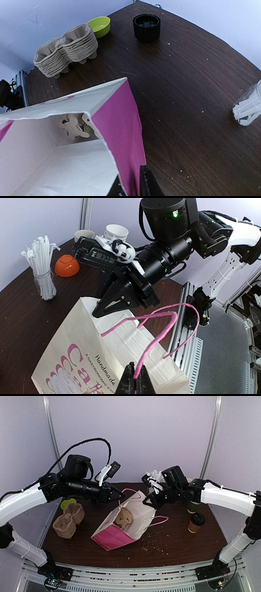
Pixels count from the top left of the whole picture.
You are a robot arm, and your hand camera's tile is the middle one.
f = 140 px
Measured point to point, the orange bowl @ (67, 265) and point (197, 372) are 667 millimeters apart.
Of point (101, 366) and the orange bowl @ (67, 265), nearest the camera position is point (101, 366).
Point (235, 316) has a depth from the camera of 702 millimeters.
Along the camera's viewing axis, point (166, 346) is 468 millimeters out.
